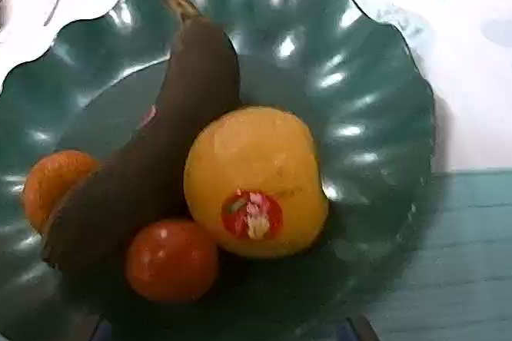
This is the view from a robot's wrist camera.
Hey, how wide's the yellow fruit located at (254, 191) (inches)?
1.8 in
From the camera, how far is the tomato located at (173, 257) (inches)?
6.1 in
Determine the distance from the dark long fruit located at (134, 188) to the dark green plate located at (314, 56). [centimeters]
12.5 cm
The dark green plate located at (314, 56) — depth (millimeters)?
235 mm
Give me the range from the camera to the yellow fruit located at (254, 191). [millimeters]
149 mm
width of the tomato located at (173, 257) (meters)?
0.032 m
